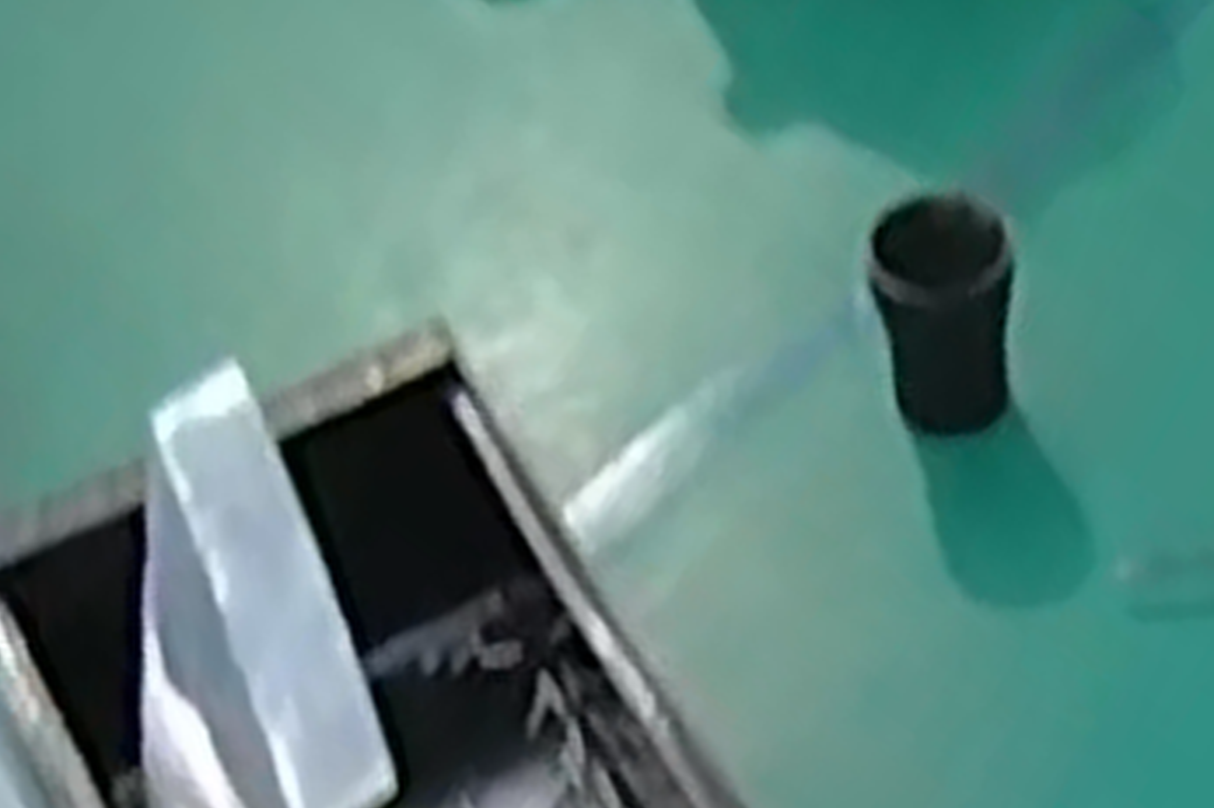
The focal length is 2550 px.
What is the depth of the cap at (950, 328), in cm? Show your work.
Edge pixels: (941, 190), (941, 437)
Physical size ~ 5.5 cm
Size in pixels = 437 - 190 = 247 px
Distance = focal length * physical size / size in pixels = 2550 * 5.5 / 247 = 56.8 cm
